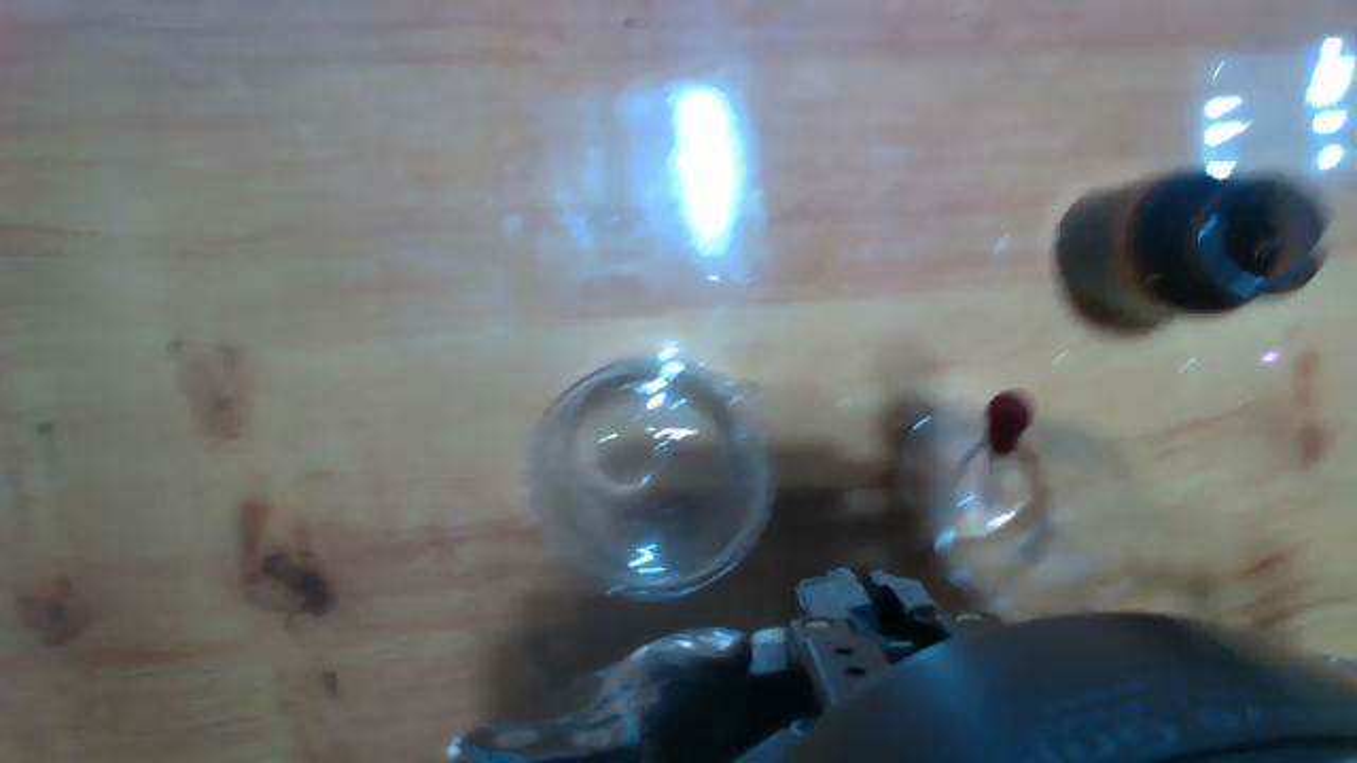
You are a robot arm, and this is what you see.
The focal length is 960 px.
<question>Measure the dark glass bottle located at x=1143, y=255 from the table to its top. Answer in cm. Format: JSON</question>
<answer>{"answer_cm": 10.0}</answer>
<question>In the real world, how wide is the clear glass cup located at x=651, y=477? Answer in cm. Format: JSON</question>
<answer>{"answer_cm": 10.4}</answer>
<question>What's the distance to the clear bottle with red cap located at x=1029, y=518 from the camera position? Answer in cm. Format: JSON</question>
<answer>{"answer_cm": 42.0}</answer>
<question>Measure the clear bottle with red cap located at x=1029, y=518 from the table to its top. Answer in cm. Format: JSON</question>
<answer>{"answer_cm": 2.2}</answer>
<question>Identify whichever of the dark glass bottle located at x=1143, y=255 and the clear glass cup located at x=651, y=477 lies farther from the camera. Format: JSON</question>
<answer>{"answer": "clear glass cup"}</answer>
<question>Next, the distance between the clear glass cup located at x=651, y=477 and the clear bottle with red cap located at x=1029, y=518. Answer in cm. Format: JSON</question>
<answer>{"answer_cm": 16.6}</answer>
